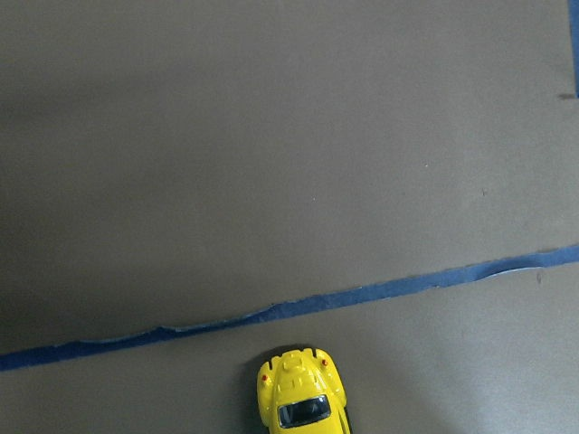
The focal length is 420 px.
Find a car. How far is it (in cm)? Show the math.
Pixel: (300, 388)
Opposite edges: (257, 391), (344, 391)
Span in pixels = 344 − 257 = 87 px
True span ≈ 4.6 cm
Distance from the camera = focal length × true span / span in pixels = 420 × 4.6 / 87 = 22.2 cm
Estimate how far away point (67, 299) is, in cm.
22.6
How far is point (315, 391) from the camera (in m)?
0.209
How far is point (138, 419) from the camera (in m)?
0.237
